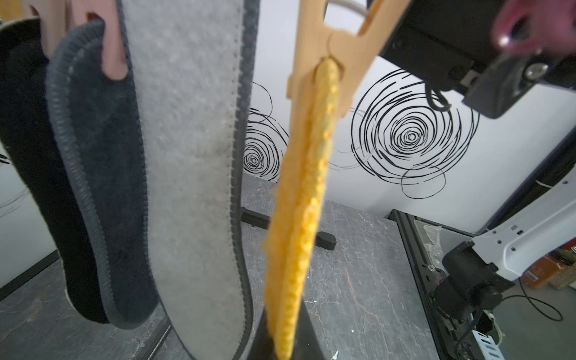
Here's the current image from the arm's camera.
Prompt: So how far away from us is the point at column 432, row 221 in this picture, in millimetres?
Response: 702 millimetres or so.

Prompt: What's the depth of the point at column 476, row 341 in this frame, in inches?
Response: About 16.0 inches from the camera.

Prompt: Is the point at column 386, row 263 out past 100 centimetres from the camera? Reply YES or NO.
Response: NO

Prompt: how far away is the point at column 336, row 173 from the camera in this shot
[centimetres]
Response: I'd estimate 70.1 centimetres.

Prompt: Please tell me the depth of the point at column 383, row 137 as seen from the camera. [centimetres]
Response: It's about 61.8 centimetres away.

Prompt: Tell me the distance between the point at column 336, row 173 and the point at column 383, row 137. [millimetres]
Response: roughly 175 millimetres

